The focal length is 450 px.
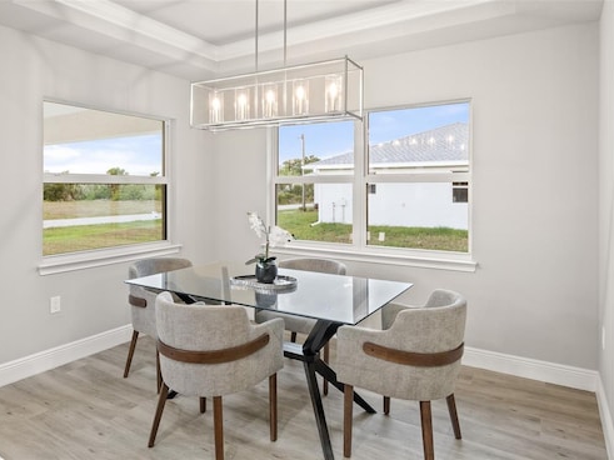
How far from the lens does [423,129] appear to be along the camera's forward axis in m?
3.90

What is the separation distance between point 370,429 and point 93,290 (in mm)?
2528

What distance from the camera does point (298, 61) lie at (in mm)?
4063

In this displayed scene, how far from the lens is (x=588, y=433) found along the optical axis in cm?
267

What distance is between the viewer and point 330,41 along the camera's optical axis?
3697 mm

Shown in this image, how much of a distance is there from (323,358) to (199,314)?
162 cm

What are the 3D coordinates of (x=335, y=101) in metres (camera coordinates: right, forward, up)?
(0.16, 2.66, 0.75)

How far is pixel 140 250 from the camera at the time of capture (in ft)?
13.6

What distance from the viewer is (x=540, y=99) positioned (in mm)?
3347

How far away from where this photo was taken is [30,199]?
323 centimetres

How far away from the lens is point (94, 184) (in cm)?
378

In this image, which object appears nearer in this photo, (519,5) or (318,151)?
(519,5)

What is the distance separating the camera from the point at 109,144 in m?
3.87

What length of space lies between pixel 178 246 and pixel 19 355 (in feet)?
5.69

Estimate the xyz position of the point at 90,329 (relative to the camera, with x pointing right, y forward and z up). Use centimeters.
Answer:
(-184, 370, -84)

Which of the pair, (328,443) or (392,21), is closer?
(328,443)

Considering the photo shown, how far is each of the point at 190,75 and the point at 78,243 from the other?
197 cm

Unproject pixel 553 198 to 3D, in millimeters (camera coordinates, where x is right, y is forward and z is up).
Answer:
(1743, 3337, 227)

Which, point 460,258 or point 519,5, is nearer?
point 519,5

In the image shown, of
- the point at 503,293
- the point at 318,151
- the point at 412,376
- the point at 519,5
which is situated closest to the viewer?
the point at 412,376

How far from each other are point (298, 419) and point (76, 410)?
4.54 feet

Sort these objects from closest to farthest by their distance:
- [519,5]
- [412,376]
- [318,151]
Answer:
1. [412,376]
2. [519,5]
3. [318,151]

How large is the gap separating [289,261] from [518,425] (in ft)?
6.13
